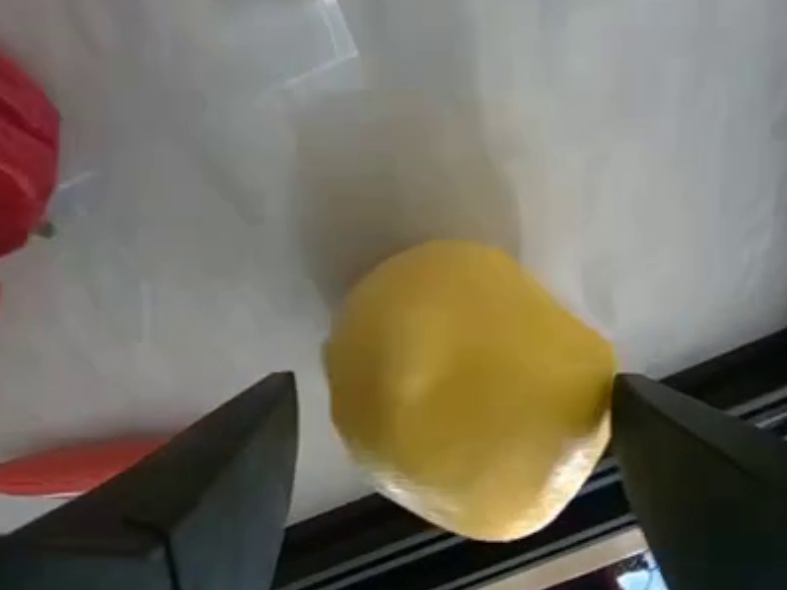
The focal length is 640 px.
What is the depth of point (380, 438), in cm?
10.3
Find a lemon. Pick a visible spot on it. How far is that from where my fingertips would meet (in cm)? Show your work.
Where the fingertips would meet: pixel (458, 398), depth ≈ 10.9 cm
Lemon: pixel (467, 369), depth ≈ 10.1 cm
Ahead = object depth - fingertip depth = 10.1 - 10.9 = -0.8 cm
Right of the fingertips ≈ 0.1 cm
Down from the fingertips ≈ -0.6 cm
Distance = sqrt(ahead^2 + right^2 + down^2) = sqrt((-0.8)^2 + 0.1^2 + (-0.6)^2) = 1.0 cm
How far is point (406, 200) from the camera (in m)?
0.114
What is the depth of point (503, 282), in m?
0.112
